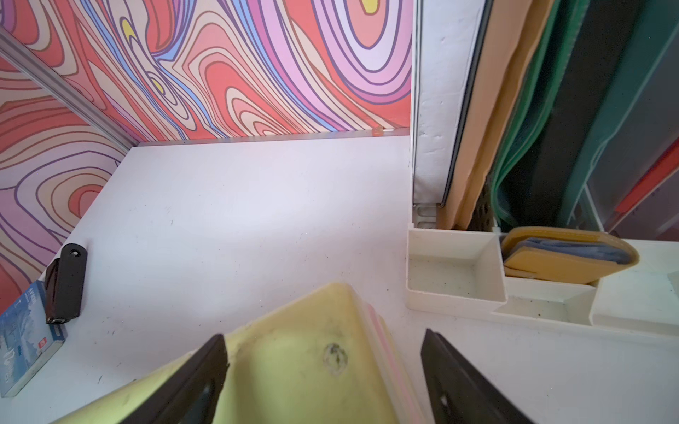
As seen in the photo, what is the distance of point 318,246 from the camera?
384mm

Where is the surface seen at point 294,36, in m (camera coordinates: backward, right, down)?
(-0.384, -0.055, -0.264)

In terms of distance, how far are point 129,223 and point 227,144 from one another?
0.908 ft

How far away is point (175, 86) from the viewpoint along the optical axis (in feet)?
1.704

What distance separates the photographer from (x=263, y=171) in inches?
19.81

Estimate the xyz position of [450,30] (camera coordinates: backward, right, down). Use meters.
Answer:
(-0.171, 0.088, -0.122)

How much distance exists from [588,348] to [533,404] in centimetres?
8.0

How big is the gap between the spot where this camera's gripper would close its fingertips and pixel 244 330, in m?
0.049

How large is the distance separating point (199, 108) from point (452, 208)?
571 millimetres

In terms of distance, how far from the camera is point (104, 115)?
65.7 cm

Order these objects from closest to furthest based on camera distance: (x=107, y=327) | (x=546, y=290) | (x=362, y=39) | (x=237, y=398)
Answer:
(x=237, y=398)
(x=546, y=290)
(x=362, y=39)
(x=107, y=327)

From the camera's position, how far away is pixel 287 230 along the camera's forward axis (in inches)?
16.37

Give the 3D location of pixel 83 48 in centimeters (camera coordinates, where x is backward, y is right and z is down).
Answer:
(-49.3, -50.8, -31.8)

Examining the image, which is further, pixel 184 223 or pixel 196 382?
pixel 184 223

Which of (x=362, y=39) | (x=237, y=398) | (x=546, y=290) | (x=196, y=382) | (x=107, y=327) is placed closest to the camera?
(x=196, y=382)

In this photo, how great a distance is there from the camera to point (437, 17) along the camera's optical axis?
167 mm

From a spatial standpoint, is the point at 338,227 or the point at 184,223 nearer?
the point at 338,227

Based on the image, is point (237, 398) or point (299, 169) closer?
point (237, 398)

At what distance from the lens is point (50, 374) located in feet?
1.338

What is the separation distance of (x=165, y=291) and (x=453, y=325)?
1.514 ft

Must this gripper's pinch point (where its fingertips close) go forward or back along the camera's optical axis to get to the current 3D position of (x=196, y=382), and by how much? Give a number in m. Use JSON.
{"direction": "back", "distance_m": 0.022}

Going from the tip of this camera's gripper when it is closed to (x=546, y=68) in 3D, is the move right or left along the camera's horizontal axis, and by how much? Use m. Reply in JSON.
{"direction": "right", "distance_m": 0.114}

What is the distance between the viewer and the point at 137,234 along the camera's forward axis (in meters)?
0.518

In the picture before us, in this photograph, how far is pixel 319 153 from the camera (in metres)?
0.485

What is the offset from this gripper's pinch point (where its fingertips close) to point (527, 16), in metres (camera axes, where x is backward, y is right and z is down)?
(-0.018, 0.094, -0.137)

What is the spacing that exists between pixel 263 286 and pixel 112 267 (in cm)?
36.0

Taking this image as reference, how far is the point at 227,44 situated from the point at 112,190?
0.493m
